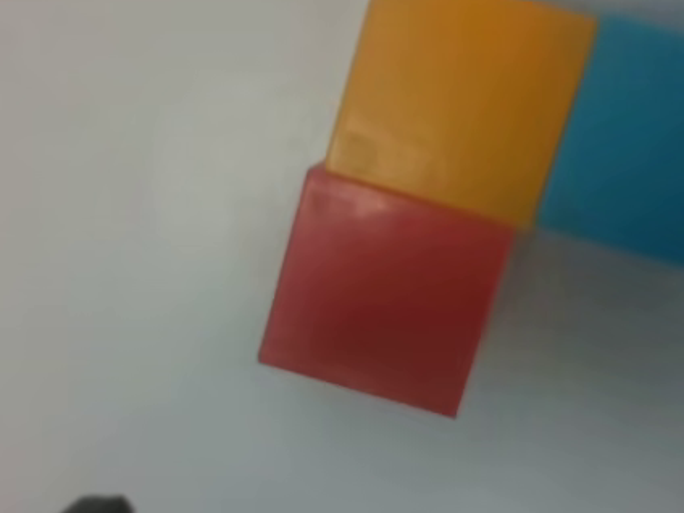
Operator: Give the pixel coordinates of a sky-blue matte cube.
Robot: (676, 144)
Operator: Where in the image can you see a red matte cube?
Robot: (386, 291)
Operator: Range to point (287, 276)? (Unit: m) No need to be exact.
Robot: Around 0.19 m.
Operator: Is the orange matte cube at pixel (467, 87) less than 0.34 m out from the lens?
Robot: yes
